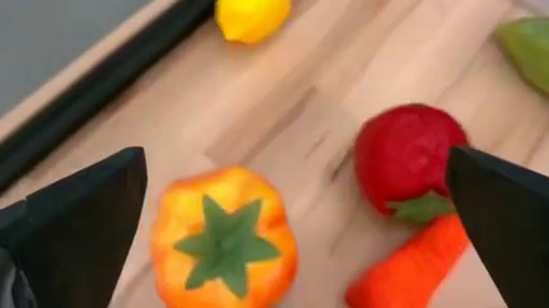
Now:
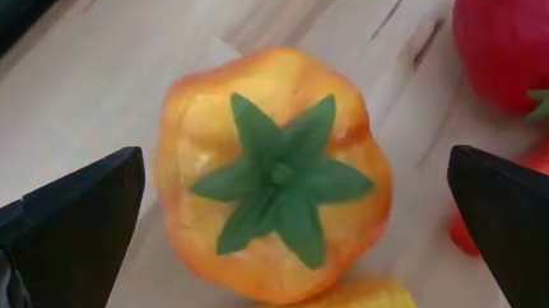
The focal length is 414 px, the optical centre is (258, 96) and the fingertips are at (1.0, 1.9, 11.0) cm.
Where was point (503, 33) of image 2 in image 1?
[378, 163]
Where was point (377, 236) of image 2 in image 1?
[286, 289]
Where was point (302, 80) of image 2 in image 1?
[245, 188]
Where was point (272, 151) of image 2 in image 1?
[222, 229]
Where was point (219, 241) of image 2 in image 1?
[187, 281]
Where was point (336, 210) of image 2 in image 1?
[257, 268]
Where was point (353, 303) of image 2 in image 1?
out of view
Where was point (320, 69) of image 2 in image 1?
[256, 182]
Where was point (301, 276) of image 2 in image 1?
[234, 307]
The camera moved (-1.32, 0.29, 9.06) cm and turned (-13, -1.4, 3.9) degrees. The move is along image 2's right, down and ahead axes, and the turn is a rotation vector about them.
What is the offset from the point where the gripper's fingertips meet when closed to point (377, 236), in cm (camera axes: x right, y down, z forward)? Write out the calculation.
Match in image 1: (286, 289)
Lens distortion: small
With the camera's turn undone = (286, 289) rotated by (13, 1.4, -3.9) degrees = (303, 182)
Shift in x = 303 - 377 = -74 px
Pixels from centre = 303 - 258 = 45 px
Depth = (focal length × move right - pixels from centre × move ahead) / shift = (414 × (-1.32) - 45 × 9.06) / (-74) = (-546.48 - 407.7) / (-74) = -954.18 / (-74) = 12.9 cm
Right of the camera = (x - centre x) × depth / focal length = (377 - 258) × 12.9 / 414 = 3.7 cm
Down from the camera = (y - centre y) × depth / focal length = (236 - 96) × 12.9 / 414 = 4.4 cm
Offset = (right, down, depth) - fingertips = (3.7, 4.4, 12.9) - (1.0, 1.9, 11.0) = (2.7, 2.5, 1.9) cm
Would closing now pinch that exact spot? no
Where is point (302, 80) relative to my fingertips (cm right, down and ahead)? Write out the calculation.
Match in image 1: (245, 188)
Lens distortion: small
With the camera's turn undone = (245, 188) rotated by (13, 1.4, -3.9) degrees = (258, 93)
Shift in x = 258 - 302 = -44 px
Pixels from centre = 258 - 258 = 0 px
Depth = (focal length × move right - pixels from centre × move ahead) / shift = (414 × (-1.32) - 0 × 9.06) / (-44) = (-546.48 - 0) / (-44) = -546.48 / (-44) = 12.4 cm
Right of the camera = (x - centre x) × depth / focal length = (302 - 258) × 12.4 / 414 = 1.3 cm
Down from the camera = (y - centre y) × depth / focal length = (80 - 96) × 12.4 / 414 = -0.5 cm
Offset = (right, down, depth) - fingertips = (1.3, -0.5, 12.4) - (1.0, 1.9, 11.0) = (0.3, -2.4, 1.4) cm
Would closing now pinch that exact spot? no
